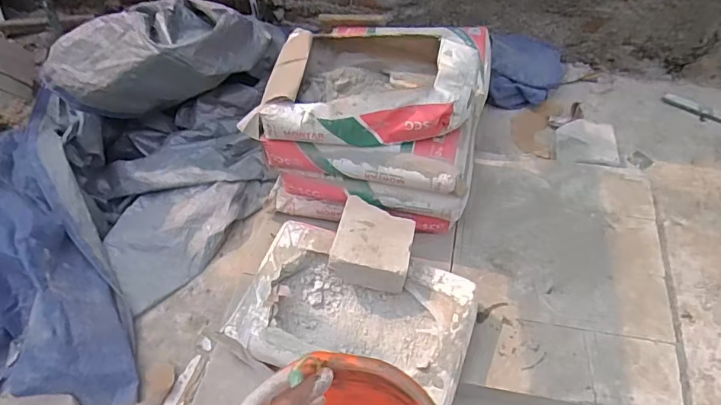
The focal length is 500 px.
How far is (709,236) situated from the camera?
1622mm

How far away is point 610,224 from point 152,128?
167.9cm

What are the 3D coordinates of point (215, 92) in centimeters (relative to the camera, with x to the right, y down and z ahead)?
(-54.5, -41.3, 187.1)

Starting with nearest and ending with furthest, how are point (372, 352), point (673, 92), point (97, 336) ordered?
point (372, 352) < point (97, 336) < point (673, 92)

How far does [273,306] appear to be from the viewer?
123.6cm

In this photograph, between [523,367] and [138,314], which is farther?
[138,314]

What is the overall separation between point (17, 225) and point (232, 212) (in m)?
0.625

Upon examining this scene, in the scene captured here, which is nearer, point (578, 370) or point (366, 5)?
point (578, 370)

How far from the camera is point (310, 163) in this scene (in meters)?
1.396

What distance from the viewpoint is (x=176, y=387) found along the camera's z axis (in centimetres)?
144.4

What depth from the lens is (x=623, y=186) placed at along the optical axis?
1609 mm

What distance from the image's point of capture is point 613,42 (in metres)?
1.955

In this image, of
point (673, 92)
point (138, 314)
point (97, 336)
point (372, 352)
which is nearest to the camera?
point (372, 352)

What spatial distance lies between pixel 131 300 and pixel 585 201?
1474 mm

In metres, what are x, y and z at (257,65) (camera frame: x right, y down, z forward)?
(-0.377, -0.502, 1.820)

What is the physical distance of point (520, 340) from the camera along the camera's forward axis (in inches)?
52.34

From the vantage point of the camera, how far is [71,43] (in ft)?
5.316

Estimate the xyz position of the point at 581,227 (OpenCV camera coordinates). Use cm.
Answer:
(67.6, 7.6, 152.9)

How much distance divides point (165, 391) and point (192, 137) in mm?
917

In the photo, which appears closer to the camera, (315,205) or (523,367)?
(523,367)

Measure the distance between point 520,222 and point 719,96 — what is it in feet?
3.537

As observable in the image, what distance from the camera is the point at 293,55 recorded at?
4.620ft

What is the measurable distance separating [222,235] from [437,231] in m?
0.735
